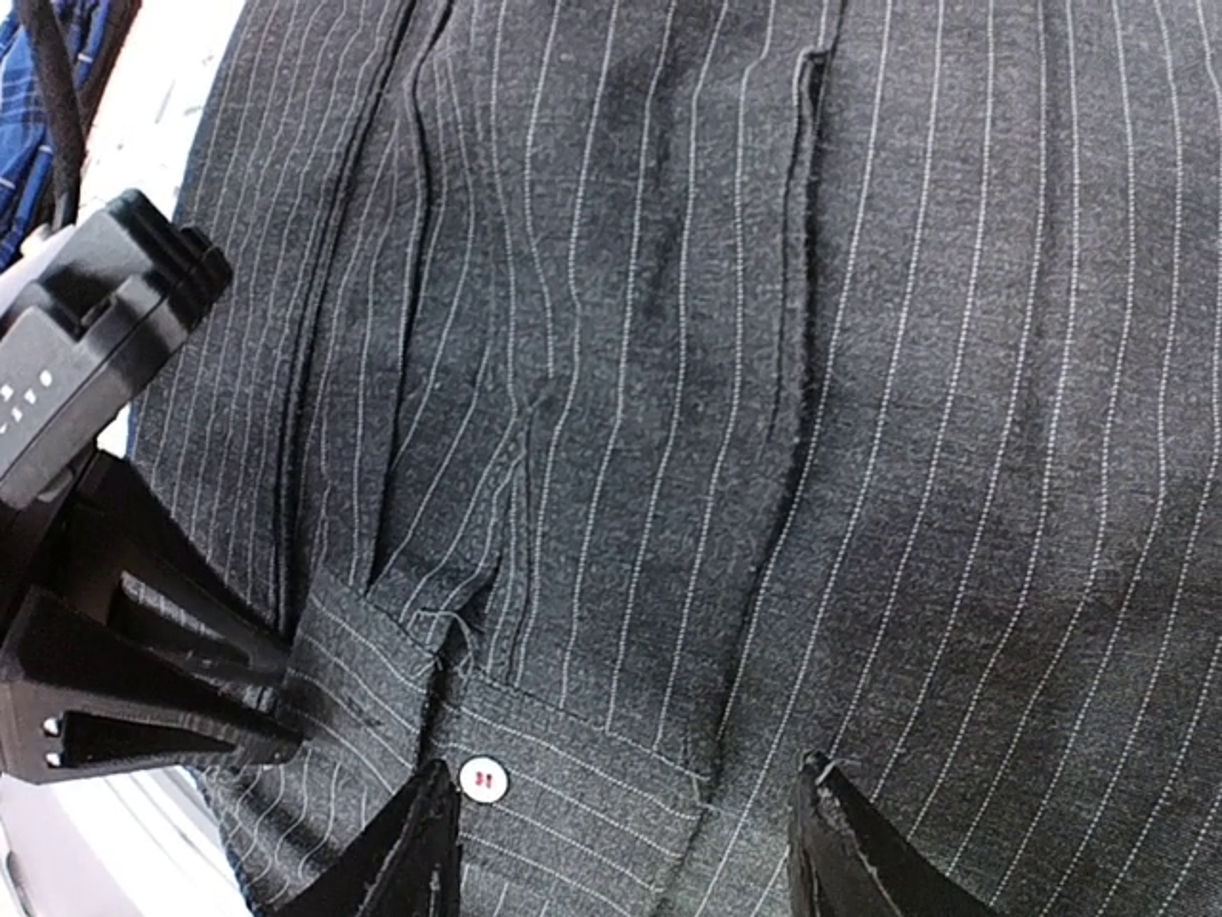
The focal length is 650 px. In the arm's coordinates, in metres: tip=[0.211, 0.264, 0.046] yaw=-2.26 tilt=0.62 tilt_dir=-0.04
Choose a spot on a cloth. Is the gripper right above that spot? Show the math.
Cloth: at (694, 396)
Spot straight below the gripper: (684, 721)
Error right in the picture: about 0.003 m
Error up in the picture: about 0.064 m
Picture right, in the arm's axes = (cos(yaw), sin(yaw)) = (cos(-2.26), sin(-2.26)) = (-0.636, -0.772)
Picture up, in the arm's axes = (-sin(yaw), cos(yaw)) = (0.772, -0.636)
Move = error right * picture right + error up * picture up = 0.003 * (-0.636, -0.772) + 0.064 * (0.772, -0.636) = (0.048, -0.043) m
Target = tip + move = (0.211, 0.264) + (0.048, -0.043) = (0.259, 0.221) m
Distance to move = sqrt(0.048^2 + (-0.043)^2) = 0.064 m
Lined up (within 0.02 m)? 0.064 >= 0.02, so no
